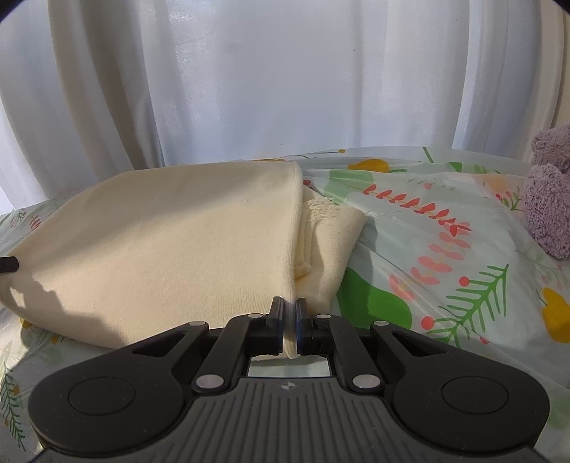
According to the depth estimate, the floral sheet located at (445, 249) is 21.3 cm from the camera.
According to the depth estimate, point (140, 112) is 34.6 cm from the camera.
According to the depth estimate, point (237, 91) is 34.3 cm from the camera.
